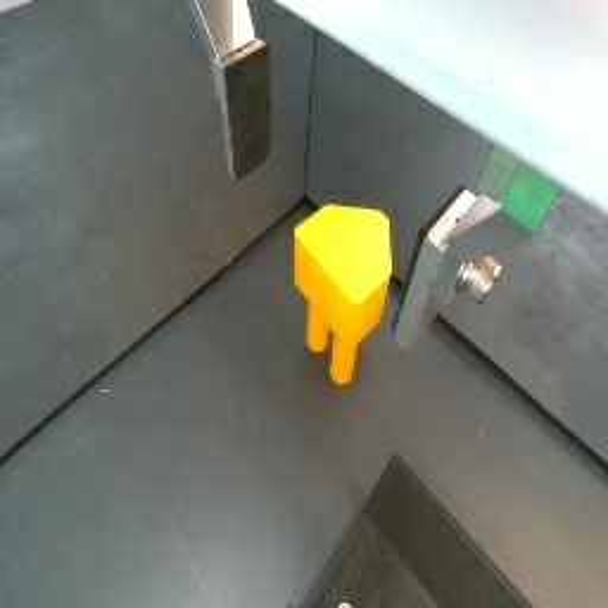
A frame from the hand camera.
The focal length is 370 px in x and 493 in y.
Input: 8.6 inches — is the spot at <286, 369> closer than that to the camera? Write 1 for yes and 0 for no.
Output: 0
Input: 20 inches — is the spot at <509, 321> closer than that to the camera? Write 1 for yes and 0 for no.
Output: 1
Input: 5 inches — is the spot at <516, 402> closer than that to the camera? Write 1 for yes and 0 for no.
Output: 0
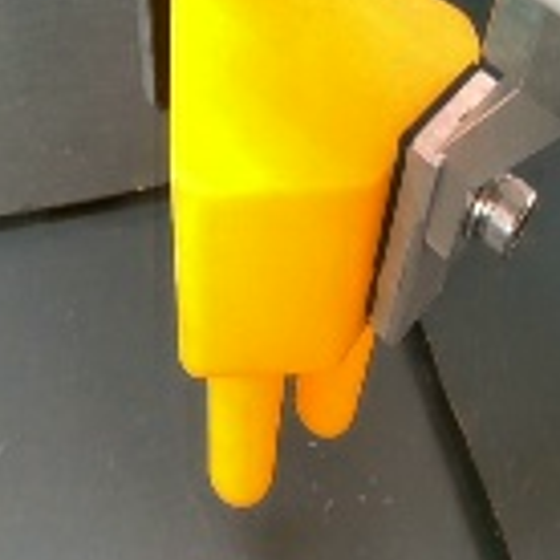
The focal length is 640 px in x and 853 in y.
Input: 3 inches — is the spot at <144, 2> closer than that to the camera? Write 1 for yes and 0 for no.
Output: 0
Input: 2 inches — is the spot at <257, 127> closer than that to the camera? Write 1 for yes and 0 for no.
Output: 0
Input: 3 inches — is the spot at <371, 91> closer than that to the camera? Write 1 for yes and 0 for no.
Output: 0
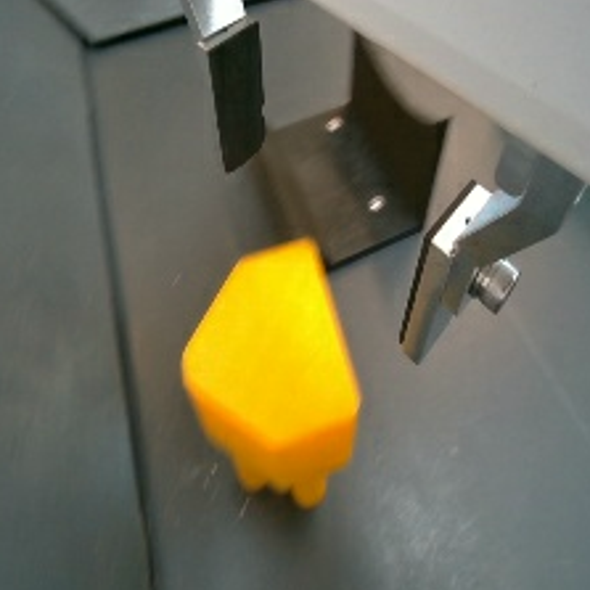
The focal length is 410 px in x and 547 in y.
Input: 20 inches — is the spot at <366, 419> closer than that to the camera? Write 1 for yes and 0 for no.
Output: 1
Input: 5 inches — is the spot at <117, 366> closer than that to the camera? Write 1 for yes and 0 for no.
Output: 0
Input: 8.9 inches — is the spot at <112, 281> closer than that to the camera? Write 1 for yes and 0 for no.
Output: 0
